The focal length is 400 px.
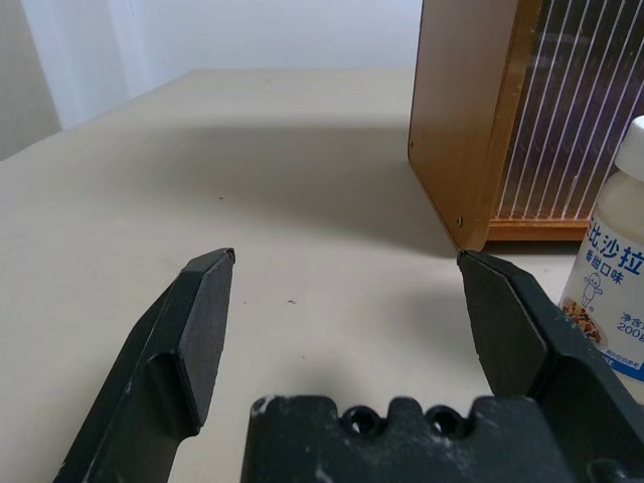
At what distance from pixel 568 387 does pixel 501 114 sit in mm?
155

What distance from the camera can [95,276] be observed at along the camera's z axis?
213mm

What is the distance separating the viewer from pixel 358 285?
20.7 cm

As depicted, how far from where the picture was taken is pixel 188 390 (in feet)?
0.231

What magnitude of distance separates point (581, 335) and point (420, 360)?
97mm

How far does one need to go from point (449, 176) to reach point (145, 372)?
0.735 feet

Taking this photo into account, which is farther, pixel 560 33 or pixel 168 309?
pixel 560 33

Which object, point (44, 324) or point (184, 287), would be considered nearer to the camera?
point (184, 287)

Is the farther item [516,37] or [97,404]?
[516,37]

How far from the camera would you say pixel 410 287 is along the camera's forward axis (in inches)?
8.08

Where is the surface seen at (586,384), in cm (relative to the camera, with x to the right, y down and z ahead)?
(4.4, 2.4, 6.5)

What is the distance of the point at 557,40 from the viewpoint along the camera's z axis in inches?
7.17

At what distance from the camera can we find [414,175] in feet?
1.069

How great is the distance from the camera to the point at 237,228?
10.04 inches

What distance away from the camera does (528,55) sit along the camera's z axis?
0.177m

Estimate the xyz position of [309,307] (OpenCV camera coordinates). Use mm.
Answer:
(-6, 32, 193)

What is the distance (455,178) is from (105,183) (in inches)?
10.57

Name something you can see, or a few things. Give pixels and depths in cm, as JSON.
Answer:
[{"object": "bottle", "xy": [615, 291], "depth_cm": 14.2}]
